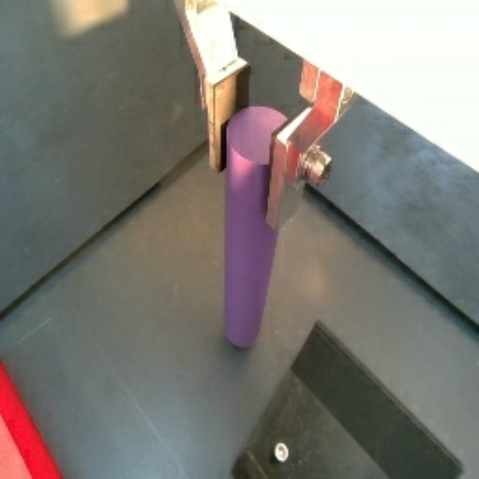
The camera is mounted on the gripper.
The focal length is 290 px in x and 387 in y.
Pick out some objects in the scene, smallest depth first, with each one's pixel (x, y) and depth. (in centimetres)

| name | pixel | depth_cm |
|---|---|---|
| black metal plate | [330, 418] | 23.4 |
| black metal plate | [403, 189] | 30.2 |

